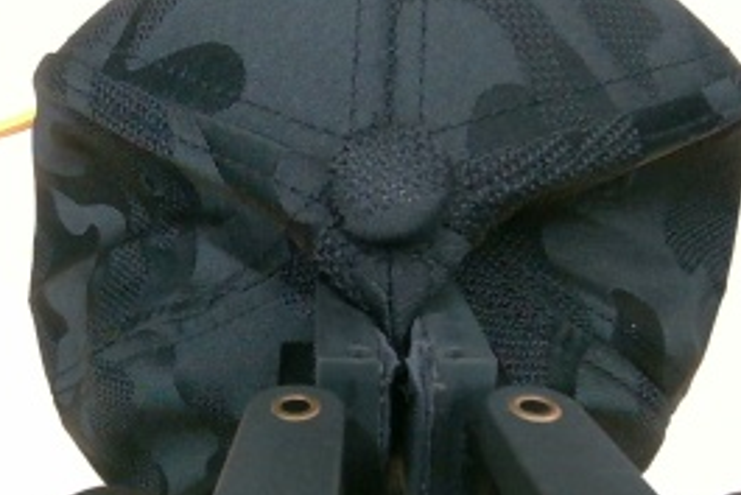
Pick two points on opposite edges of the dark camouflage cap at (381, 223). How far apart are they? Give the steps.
True size ≈ 13.3 cm
Edges: (37, 223), (734, 223)
Apparent size = 734 − 37 = 697 px
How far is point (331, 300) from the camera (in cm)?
9.1
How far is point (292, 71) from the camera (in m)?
0.09
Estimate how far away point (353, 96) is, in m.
0.09
